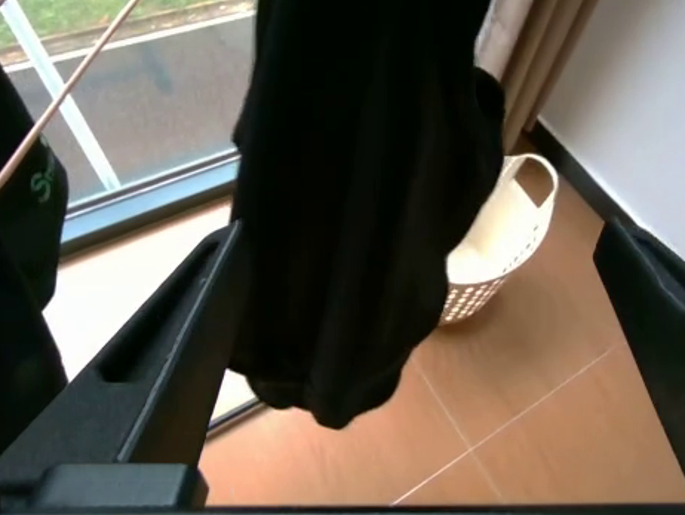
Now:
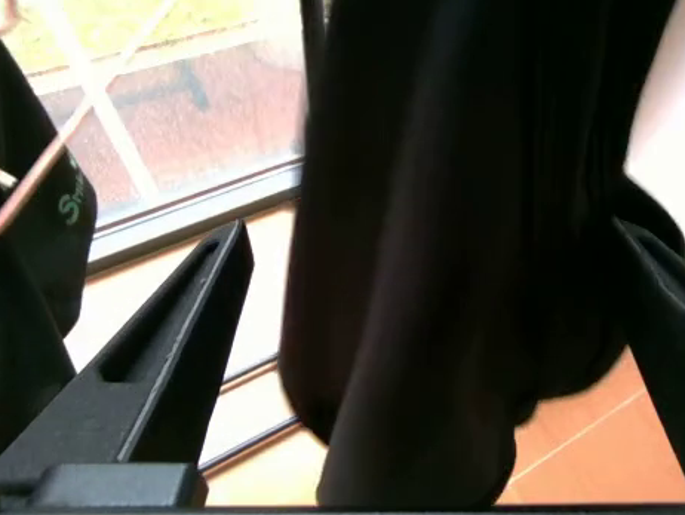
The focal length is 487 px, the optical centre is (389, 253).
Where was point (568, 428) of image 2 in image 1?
[529, 394]
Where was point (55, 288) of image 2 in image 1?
[31, 265]
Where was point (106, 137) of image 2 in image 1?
[62, 117]
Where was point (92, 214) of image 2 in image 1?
[64, 193]
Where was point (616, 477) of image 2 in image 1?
[572, 438]
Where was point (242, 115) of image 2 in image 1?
[207, 97]
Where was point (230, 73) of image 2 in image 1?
[194, 55]
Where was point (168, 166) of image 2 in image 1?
[133, 150]
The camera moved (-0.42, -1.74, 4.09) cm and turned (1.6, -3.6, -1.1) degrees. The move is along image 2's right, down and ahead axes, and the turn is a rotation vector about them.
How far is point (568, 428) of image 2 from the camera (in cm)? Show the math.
Match in image 1: (529, 394)
Lens distortion: small
Corrected for the turn = (529, 394) rotated by (-1.6, 3.6, 1.1) degrees = (561, 415)
Shift in y = 415 − 428 = -13 px
Pixels from centre = 415 − 253 = 162 px
Depth = (focal length × move down − pixels from centre × move ahead) ÷ shift = (487 × (-1.74) − 162 × 4.09) ÷ (-13) = (-847.38 − 662.58) ÷ (-13) = -1509.96 ÷ (-13) = 116.2 cm
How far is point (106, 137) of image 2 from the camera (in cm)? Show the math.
Match in image 1: (62, 117)
Lens distortion: small
Corrected for the turn = (62, 117) rotated by (-1.6, 3.6, 1.1) degrees = (109, 131)
Shift in y = 131 − 137 = -6 px, too small to triangulate
Depth by eye ≈ 103.0 cm
